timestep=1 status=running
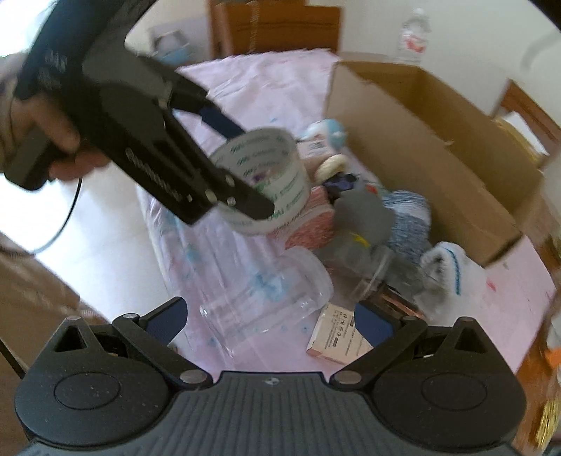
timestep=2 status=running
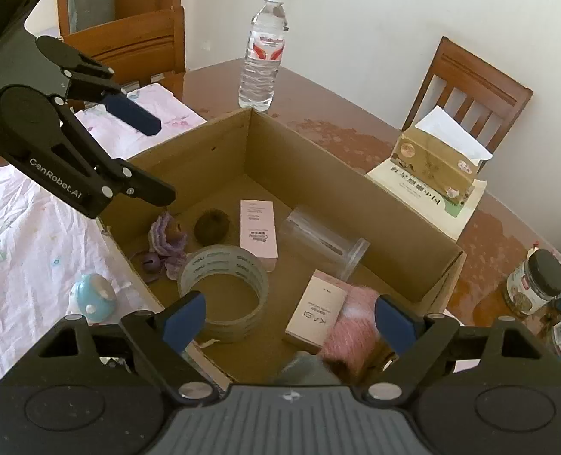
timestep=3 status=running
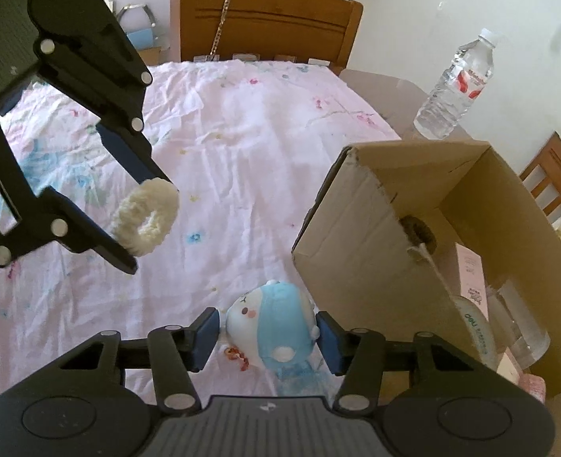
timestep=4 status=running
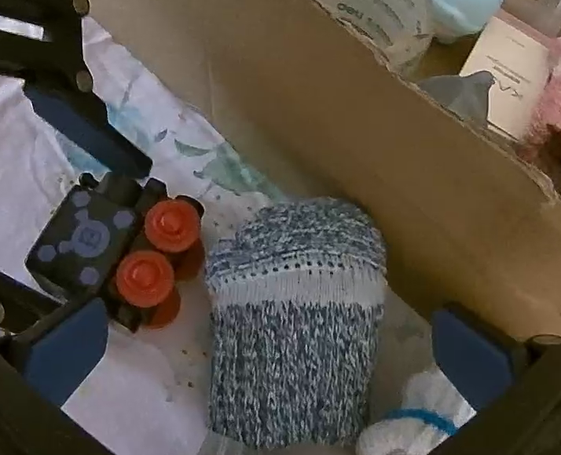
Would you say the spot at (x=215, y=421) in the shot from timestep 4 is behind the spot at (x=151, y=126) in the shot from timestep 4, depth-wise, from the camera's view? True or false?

false

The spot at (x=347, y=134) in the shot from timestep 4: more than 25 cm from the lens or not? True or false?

false

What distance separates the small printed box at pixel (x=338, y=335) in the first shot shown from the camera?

~18.4 cm

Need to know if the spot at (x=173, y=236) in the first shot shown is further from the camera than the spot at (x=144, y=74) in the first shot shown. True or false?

true

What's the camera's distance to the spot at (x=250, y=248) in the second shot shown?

~32.4 cm

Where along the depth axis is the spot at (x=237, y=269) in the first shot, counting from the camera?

~23.3 cm

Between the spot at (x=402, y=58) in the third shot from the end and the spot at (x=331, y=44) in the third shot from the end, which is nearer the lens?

the spot at (x=402, y=58) in the third shot from the end

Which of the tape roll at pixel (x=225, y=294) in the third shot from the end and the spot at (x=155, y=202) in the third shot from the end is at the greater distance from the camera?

the tape roll at pixel (x=225, y=294) in the third shot from the end

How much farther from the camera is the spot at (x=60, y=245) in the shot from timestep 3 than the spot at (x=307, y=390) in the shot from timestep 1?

12.0 cm

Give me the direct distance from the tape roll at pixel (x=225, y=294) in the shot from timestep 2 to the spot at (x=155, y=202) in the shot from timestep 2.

~14.4 cm

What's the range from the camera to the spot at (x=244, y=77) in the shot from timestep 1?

~42.6 cm

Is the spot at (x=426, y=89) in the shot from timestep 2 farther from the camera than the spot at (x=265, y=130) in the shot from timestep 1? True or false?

true

